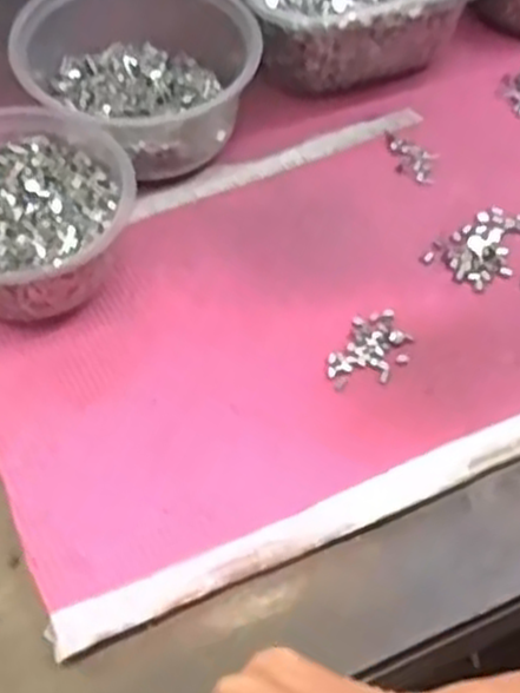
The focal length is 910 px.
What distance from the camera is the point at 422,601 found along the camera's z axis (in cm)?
40.8

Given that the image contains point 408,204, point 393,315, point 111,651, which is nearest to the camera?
point 111,651

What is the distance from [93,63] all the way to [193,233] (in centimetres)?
13.8

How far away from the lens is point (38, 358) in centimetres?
46.9

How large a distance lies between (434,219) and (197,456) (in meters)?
0.20

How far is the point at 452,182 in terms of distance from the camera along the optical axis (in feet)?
1.80

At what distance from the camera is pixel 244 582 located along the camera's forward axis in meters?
0.41

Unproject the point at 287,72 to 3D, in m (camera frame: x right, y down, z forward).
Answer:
(0.017, -0.169, 0.574)

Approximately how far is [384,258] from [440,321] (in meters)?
0.05

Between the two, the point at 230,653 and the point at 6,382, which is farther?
the point at 6,382

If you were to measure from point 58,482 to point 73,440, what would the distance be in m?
0.02

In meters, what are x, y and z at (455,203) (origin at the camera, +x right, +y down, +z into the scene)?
(0.115, -0.084, 0.538)

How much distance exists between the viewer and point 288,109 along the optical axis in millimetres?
585

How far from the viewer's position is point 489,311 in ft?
1.61

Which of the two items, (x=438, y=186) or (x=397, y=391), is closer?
(x=397, y=391)

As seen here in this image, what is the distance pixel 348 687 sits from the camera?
0.27 meters

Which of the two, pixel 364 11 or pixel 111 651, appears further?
pixel 364 11

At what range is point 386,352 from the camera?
18.61 inches

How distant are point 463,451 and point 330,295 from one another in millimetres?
116

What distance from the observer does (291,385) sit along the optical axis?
1.514 feet

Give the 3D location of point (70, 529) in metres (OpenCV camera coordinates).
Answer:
(-0.087, 0.084, 0.412)

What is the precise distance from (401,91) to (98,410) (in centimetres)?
29.8

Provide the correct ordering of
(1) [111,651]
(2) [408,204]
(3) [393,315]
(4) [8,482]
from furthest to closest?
(2) [408,204] → (3) [393,315] → (4) [8,482] → (1) [111,651]
